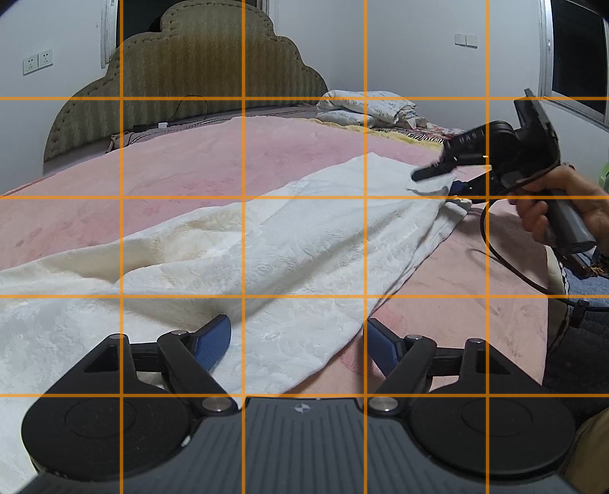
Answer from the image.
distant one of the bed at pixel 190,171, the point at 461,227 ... The bed at pixel 190,171
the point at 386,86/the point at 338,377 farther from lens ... The point at 386,86
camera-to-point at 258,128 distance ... 72.9 cm
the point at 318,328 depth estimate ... 15.4 cm
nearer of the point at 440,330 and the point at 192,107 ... The point at 440,330
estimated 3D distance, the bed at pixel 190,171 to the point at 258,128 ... 40.0 cm
